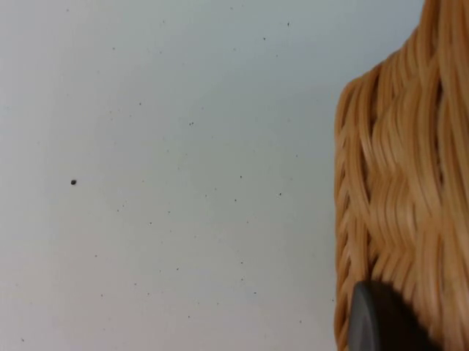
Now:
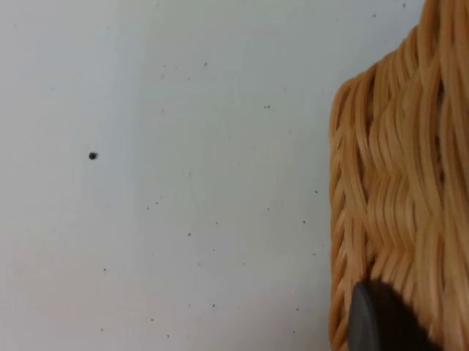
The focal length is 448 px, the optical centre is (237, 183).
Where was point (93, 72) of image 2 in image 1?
[73, 125]
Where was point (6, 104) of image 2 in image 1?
[20, 159]
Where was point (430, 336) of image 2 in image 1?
on the gripper
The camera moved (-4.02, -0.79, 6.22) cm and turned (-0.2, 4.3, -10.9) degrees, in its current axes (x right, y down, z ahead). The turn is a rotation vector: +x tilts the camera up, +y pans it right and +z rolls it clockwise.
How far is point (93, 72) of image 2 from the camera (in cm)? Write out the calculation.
Same point in image 1: (73, 125)
Lens distortion: small
Corrected for the turn = (73, 125) rotated by (0.2, -4.3, 10.9) degrees = (49, 88)
Shift in x = 49 - 93 = -44 px
Pixels from centre = 49 - 237 = -188 px
Depth = (focal length * move right - pixels from centre * move ahead) / shift = (448 * (-4.02) - (-188) * 6.22) / (-44) = (-1800.96 - (-1169.36)) / (-44) = -631.6 / (-44) = 14.4 cm
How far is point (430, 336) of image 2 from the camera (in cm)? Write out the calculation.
Same point in image 1: it moves with the camera, so can't triangulate
Depth by eye: about 8.8 cm
